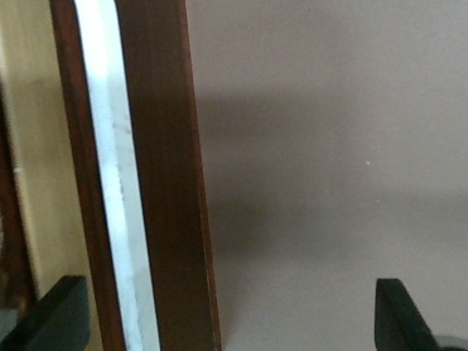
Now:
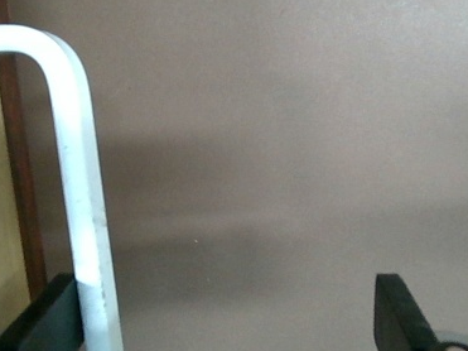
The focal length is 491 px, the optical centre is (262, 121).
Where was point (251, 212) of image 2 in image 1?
[427, 133]
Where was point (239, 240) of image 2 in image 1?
[412, 161]
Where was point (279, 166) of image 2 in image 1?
[459, 86]
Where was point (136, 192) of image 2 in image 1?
[311, 109]
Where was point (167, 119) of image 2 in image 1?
[344, 37]
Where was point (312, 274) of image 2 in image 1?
out of view
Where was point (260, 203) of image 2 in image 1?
[437, 125]
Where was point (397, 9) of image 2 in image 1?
out of view
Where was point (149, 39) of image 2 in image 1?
out of view
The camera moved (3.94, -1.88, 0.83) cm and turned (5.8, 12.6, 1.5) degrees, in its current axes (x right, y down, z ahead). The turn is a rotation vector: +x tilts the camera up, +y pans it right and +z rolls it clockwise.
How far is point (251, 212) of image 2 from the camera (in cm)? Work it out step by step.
Match in image 1: (427, 133)
Lens distortion: small
Without the rotation = (427, 133) rotated by (-5.8, -12.6, -1.5) degrees = (315, 179)
Parallax in x = 315 − 251 = 64 px
Pixels from centre = 315 − 262 = 53 px
Depth = (focal length × move right − pixels from centre × move ahead) ÷ parallax = (491 × 3.94 − 53 × 0.83) ÷ 64 = (1934.54 − 43.99) ÷ 64 = 1890.55 ÷ 64 = 29.5 cm
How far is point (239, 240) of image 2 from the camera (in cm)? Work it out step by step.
Match in image 1: (412, 161)
Lens distortion: small
Without the rotation = (412, 161) rotated by (-5.8, -12.6, -1.5) degrees = (302, 207)
Parallax in x = 302 − 239 = 63 px
Pixels from centre = 302 − 262 = 40 px
Depth = (focal length × move right − pixels from centre × move ahead) ÷ parallax = (491 × 3.94 − 40 × 0.83) ÷ 63 = (1934.54 − 33.2) ÷ 63 = 1901.34 ÷ 63 = 30.2 cm
